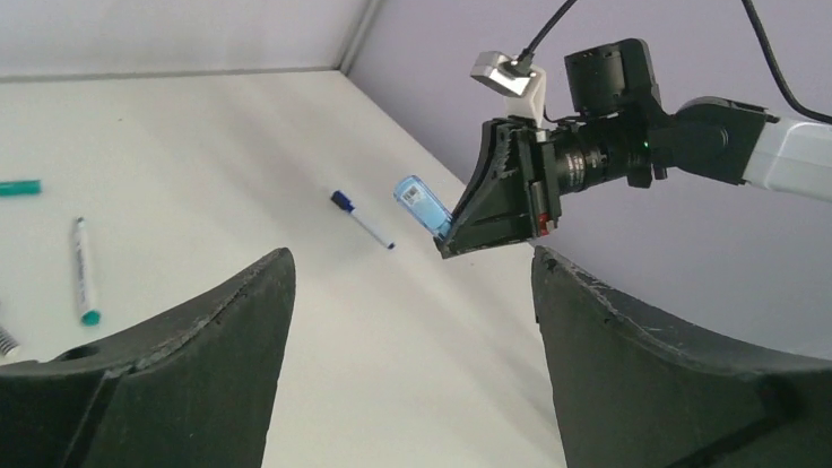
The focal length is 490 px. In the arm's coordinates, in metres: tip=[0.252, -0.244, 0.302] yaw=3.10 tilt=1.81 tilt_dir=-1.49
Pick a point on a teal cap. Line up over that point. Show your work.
Teal cap: pixel (18, 188)
Going straight down, the gripper lands: below the image
Error right in the image ≈ -0.248 m
Error up in the image ≈ 0.240 m
Image right, in the arm's axes = (cos(yaw), sin(yaw)) = (cos(3.10), sin(3.10)) = (-0.999, 0.042)
Image up, in the arm's axes = (-sin(yaw), cos(yaw)) = (-0.042, -0.999)
Move = error right × image right + error up × image up = -0.248 × (-0.999, 0.042) + 0.240 × (-0.042, -0.999) = (0.238, -0.250) m
Goal = tip + move = (0.252, -0.244) + (0.238, -0.250) = (0.490, -0.494) m
Length of the move = √(0.238² + (-0.250)²) = 0.345 m
Lined up already (within 0.02 m)? 0.345 ≥ 0.02, so no
